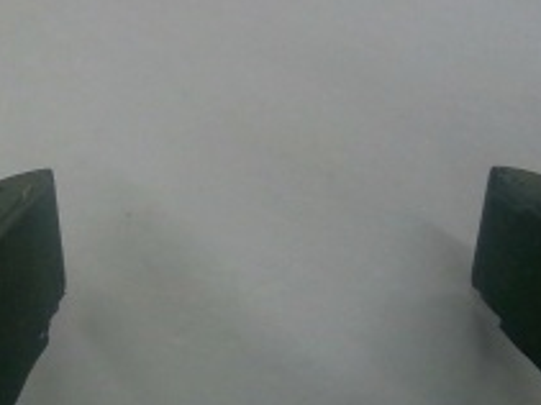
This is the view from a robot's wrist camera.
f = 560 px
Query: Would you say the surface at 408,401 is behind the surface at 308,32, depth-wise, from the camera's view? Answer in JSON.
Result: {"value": false}
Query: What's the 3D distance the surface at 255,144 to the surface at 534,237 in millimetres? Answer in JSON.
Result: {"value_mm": 71}
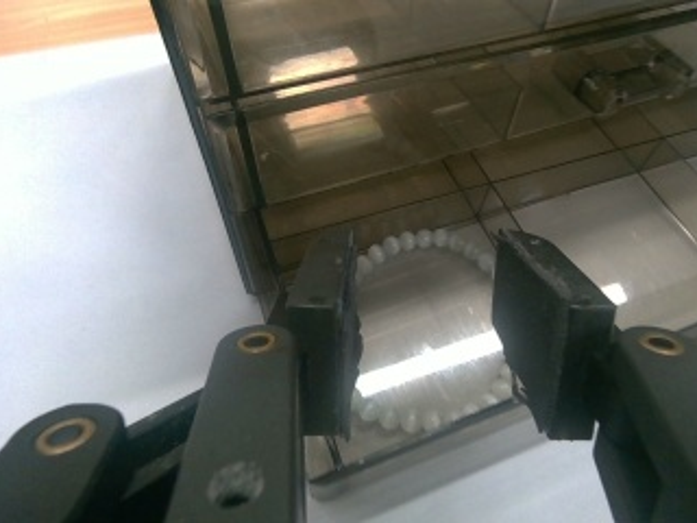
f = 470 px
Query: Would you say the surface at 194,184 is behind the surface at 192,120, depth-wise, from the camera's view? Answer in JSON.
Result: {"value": true}
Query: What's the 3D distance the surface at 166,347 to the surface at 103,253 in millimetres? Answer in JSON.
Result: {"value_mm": 43}
